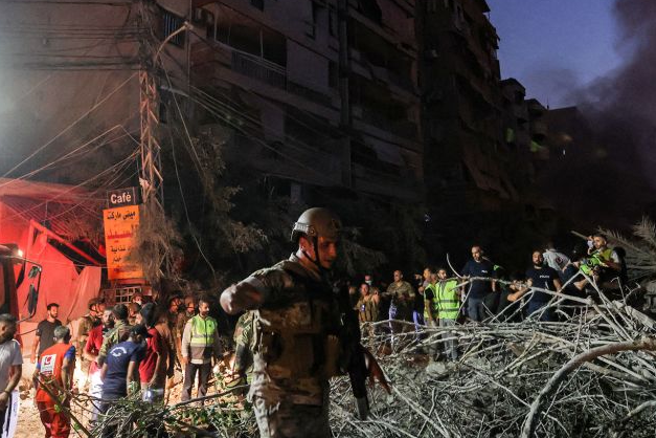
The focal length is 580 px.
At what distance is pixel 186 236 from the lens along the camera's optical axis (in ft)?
53.3

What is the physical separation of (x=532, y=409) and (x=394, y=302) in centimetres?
1073

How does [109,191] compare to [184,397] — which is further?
[109,191]

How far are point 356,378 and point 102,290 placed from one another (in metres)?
13.5

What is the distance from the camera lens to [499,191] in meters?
41.0

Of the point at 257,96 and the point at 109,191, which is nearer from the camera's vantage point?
the point at 109,191

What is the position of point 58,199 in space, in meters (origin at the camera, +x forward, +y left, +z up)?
(15.08, 6.99, 0.56)

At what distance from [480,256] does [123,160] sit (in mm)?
9997

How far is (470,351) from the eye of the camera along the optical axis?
6093 mm

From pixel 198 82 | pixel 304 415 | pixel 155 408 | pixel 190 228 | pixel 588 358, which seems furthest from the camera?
pixel 198 82

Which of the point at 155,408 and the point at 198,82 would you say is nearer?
the point at 155,408

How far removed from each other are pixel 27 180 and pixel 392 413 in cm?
1330

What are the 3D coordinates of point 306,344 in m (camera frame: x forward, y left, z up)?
(3.54, 0.13, -0.71)

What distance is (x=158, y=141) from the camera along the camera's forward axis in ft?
49.1

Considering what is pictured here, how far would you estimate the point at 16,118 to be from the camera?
64.9 ft

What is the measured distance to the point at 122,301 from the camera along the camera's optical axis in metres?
14.3

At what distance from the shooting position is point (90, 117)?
18397 millimetres

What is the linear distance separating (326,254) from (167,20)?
18.0m

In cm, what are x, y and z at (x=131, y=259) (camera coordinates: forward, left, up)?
(1308, 435, -82)

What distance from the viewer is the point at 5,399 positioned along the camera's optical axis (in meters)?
7.12

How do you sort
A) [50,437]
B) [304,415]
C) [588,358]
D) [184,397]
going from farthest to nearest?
[184,397] → [50,437] → [588,358] → [304,415]

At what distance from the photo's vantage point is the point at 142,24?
13.4 meters

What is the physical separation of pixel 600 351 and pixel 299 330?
2.31 metres
